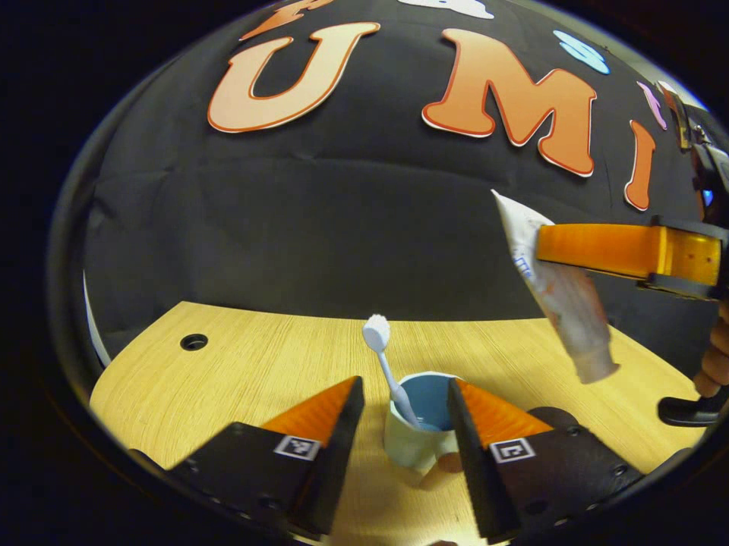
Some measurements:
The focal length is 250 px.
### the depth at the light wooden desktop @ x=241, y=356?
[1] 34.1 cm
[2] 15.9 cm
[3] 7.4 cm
[1]

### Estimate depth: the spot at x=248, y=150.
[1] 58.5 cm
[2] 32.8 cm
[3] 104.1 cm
[2]

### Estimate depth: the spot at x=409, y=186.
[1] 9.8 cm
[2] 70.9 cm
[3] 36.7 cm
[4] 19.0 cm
[3]

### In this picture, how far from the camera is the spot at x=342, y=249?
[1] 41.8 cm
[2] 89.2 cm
[1]

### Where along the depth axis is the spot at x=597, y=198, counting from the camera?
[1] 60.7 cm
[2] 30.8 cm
[2]

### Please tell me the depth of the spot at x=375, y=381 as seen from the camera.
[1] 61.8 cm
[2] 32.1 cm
[2]

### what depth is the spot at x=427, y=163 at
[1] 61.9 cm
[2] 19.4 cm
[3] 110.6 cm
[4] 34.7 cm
[4]

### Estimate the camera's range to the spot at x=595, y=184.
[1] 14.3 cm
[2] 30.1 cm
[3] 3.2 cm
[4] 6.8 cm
[2]

